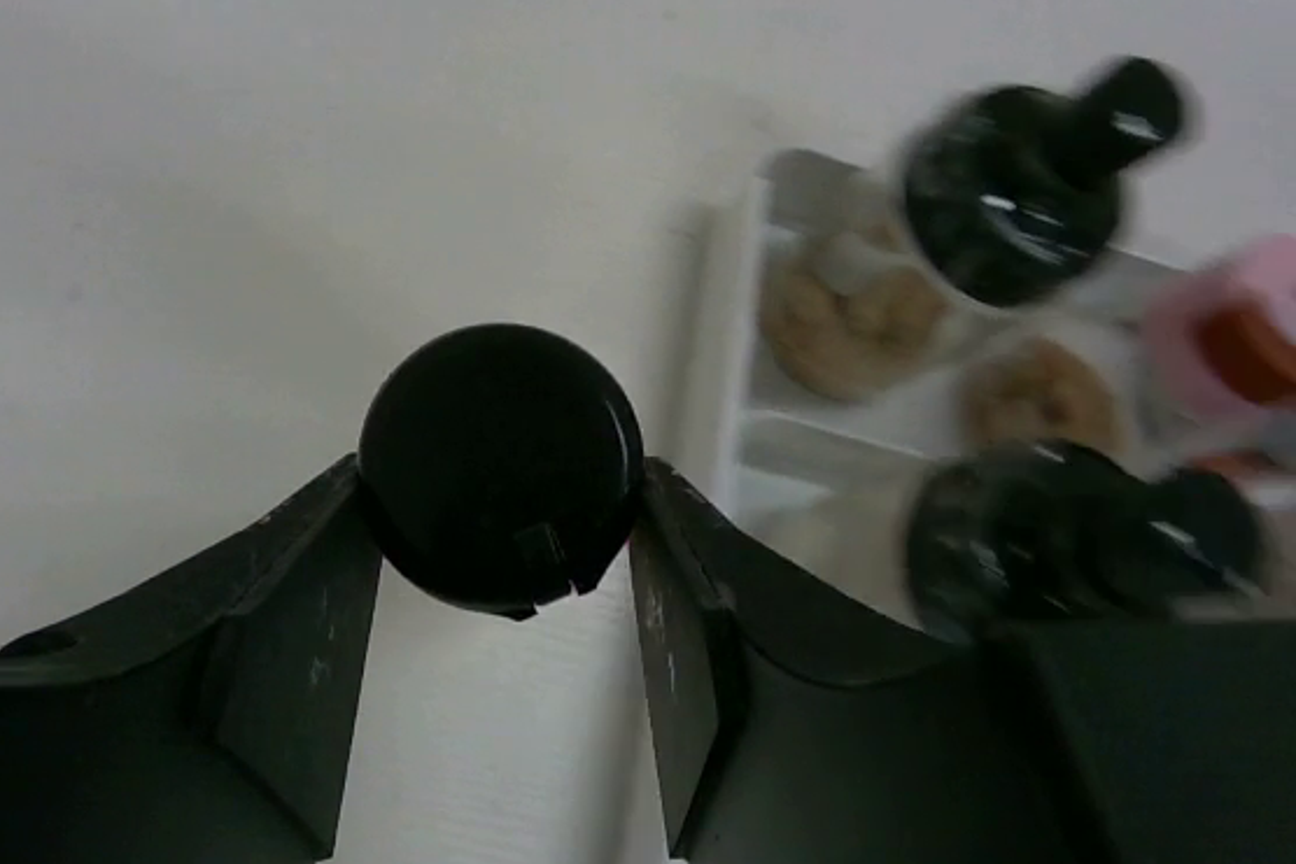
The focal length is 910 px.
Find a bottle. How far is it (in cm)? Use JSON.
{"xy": [998, 206], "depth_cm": 22.8}
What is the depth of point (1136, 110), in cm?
20.4
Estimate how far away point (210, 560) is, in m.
0.098
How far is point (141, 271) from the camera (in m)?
0.290
